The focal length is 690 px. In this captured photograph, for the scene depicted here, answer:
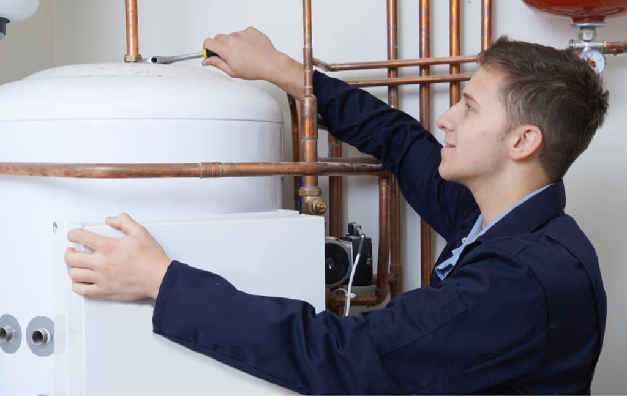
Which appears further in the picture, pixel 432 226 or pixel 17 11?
pixel 432 226

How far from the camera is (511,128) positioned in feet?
3.29

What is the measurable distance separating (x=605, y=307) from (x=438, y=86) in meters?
0.69

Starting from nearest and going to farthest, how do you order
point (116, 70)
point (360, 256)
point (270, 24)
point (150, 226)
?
point (150, 226), point (116, 70), point (360, 256), point (270, 24)

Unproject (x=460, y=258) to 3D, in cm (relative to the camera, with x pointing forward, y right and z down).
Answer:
(101, 22, 9)

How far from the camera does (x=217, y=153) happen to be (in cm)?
100

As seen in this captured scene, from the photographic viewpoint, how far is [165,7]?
162 cm

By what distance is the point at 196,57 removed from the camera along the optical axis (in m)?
1.23

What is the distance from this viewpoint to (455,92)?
142 cm

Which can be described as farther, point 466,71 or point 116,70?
point 466,71

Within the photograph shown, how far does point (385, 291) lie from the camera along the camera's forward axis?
1398 mm

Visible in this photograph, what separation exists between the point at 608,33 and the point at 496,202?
0.58 meters

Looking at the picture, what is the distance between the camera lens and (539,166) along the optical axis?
1019mm

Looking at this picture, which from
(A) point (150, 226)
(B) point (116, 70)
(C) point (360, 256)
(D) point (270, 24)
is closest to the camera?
(A) point (150, 226)

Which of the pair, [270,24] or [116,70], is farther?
[270,24]

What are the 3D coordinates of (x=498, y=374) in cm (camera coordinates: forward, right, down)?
(80, 22, 21)

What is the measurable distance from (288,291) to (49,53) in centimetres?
107

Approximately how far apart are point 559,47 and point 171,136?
2.84 feet

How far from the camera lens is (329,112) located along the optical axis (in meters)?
1.28

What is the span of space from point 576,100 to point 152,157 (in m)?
0.62

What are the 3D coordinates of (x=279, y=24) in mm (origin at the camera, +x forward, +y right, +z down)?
(1554, -77, -393)

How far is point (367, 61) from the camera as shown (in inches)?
58.6

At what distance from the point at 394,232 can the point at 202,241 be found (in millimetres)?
661
